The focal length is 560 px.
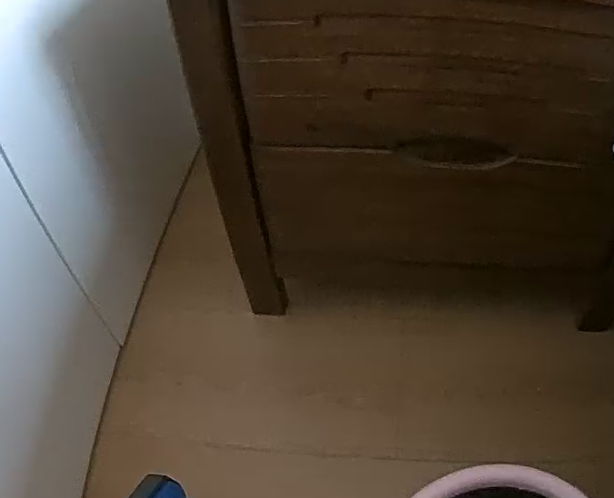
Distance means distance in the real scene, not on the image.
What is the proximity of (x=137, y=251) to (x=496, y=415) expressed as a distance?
52.6 cm

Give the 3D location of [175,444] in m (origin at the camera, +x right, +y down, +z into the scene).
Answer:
(-0.164, 0.228, 0.631)

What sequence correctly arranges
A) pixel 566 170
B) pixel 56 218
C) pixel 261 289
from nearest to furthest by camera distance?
pixel 566 170, pixel 56 218, pixel 261 289

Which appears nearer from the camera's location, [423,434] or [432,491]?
[432,491]

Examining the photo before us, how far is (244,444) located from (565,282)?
1.396 feet

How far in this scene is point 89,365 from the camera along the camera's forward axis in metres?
0.64

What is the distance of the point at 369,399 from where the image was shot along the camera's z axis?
0.64 meters

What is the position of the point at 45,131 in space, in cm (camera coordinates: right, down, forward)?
(-27.9, -12.8, 53.8)

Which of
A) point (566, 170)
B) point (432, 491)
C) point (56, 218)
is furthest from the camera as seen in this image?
point (56, 218)

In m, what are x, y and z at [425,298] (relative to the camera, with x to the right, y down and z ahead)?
(0.156, 0.066, 0.724)

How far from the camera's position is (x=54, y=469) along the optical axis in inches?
21.56

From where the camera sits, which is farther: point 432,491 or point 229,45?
point 229,45

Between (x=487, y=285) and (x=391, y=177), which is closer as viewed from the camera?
(x=391, y=177)

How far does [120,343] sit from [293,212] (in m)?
0.32

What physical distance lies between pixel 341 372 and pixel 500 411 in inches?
7.84

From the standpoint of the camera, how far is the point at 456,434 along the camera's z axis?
0.60 meters

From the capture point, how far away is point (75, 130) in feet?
1.95

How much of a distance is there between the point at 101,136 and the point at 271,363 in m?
0.35

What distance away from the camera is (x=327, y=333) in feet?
2.33

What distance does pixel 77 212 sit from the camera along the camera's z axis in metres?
0.61

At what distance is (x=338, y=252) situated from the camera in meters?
0.63

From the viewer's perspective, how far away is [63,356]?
0.59 m

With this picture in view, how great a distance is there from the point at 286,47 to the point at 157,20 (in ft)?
1.38
